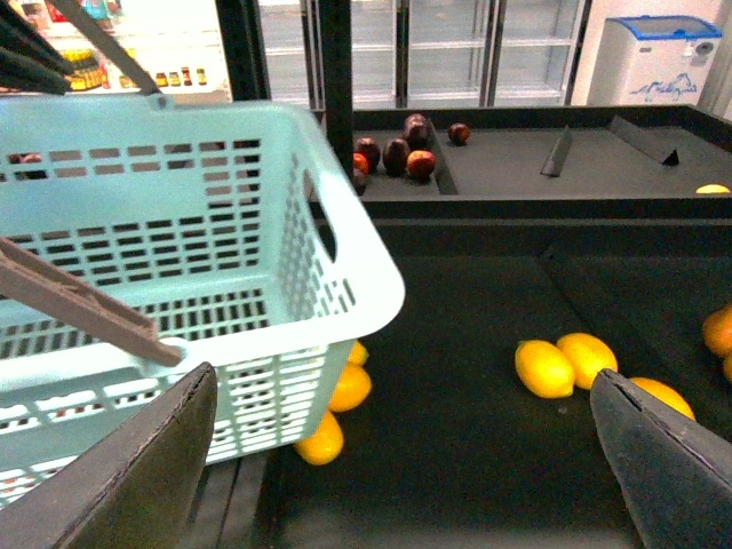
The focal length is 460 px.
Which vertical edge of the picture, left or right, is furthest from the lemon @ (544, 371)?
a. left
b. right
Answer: a
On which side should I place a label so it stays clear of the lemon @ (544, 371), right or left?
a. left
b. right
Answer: a
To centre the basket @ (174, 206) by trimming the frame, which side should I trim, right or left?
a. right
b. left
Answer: a
